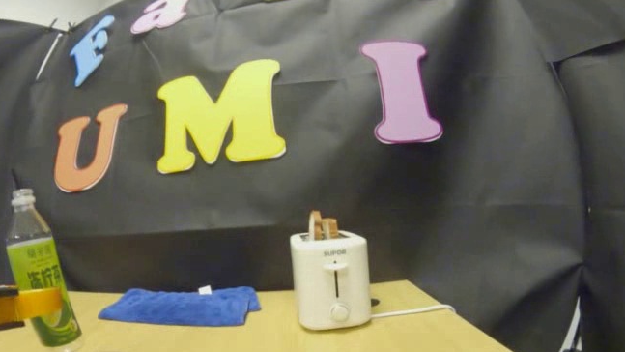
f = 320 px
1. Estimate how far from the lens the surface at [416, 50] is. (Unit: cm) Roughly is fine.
The camera is 77 cm from the surface at [416, 50].
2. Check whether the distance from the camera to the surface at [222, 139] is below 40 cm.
nope
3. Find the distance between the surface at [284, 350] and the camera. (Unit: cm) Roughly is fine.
Maybe 40 cm.
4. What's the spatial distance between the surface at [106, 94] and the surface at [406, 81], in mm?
approx 962 mm
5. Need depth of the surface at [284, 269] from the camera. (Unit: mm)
Around 761 mm.
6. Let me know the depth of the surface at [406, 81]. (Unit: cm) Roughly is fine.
That's 76 cm.
